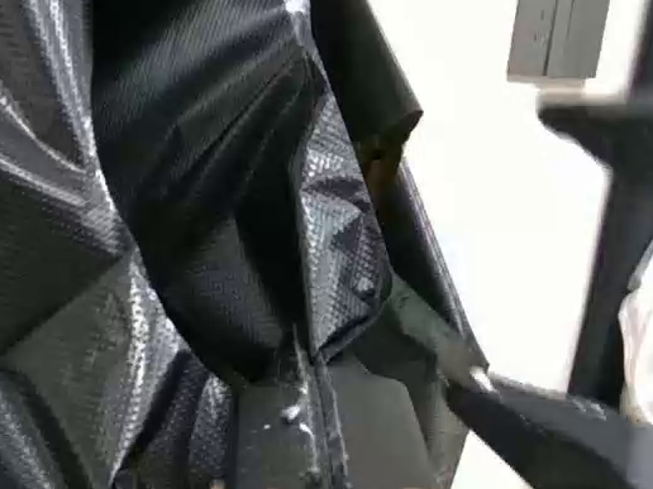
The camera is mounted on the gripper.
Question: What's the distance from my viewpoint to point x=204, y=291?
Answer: The distance from the camera to point x=204, y=291 is 5.0 inches.

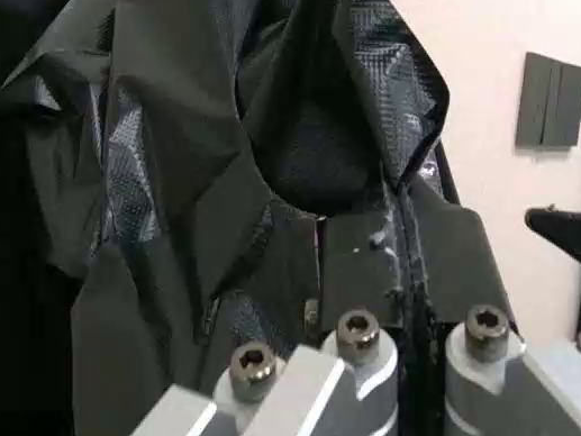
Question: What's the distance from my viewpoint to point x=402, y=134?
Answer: The distance from the camera to point x=402, y=134 is 5.8 inches.

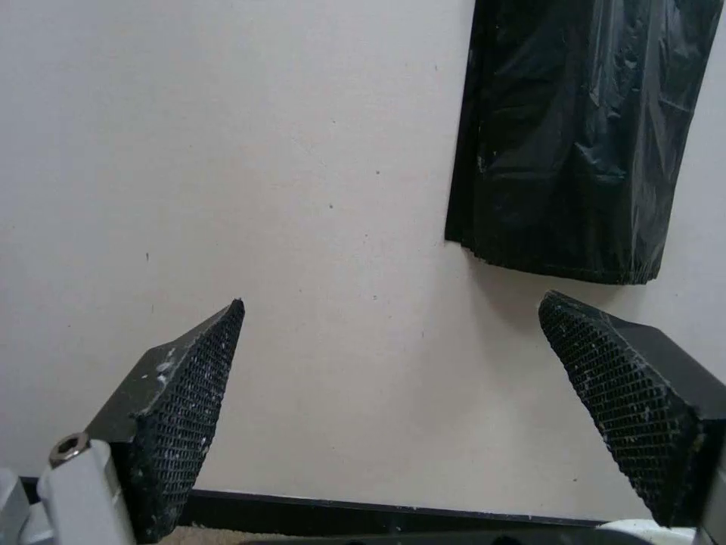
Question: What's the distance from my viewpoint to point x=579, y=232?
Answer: The distance from the camera to point x=579, y=232 is 16.8 inches.

